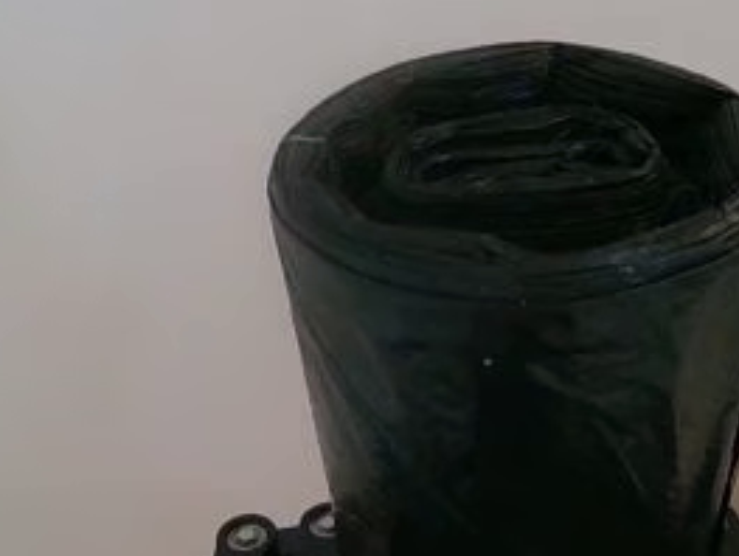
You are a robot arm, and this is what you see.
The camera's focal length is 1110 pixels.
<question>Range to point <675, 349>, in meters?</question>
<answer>0.101 meters</answer>
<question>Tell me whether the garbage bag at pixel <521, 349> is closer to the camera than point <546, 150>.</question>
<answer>Yep</answer>
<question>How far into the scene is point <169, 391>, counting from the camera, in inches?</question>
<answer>11.5 inches</answer>
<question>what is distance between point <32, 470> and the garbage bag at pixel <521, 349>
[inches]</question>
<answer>8.0 inches</answer>
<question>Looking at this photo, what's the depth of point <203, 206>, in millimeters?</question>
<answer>283 millimeters</answer>
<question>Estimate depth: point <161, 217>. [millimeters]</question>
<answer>276 millimeters</answer>
